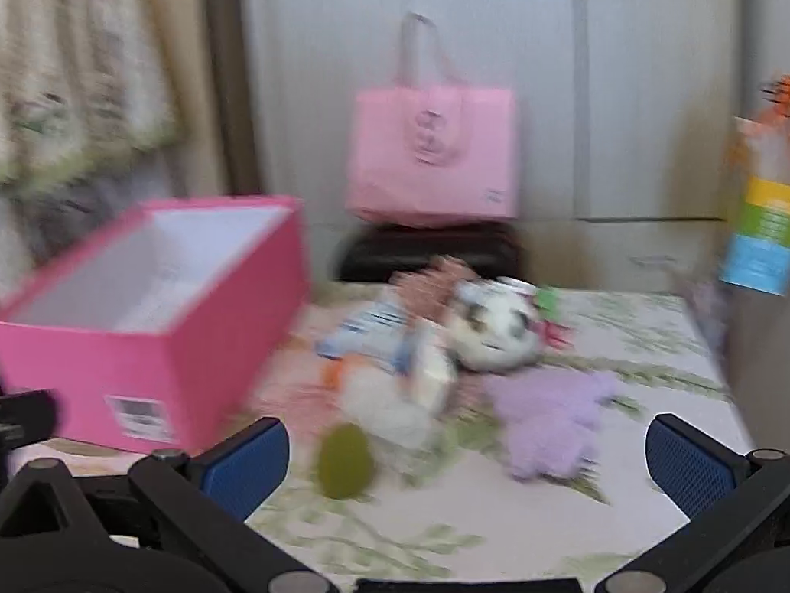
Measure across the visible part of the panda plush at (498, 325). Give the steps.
Real span ≈ 7.6 cm
Edge pixels: (446, 333), (539, 319)
Apparent span = √((539 − 446)² + (333 − 319)²) = 94 px
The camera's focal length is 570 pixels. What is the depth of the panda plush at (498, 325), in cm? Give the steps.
Depth = focal length × real span ÷ apparent span = 570 × 7.6 ÷ 94 = 46.1 cm
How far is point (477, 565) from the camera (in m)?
0.30
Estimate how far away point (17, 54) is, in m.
0.79
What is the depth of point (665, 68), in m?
1.09
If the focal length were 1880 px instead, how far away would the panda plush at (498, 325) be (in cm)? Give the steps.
Depth = focal length × real span ÷ apparent span = 1880 × 7.6 ÷ 94 = 152.0 cm
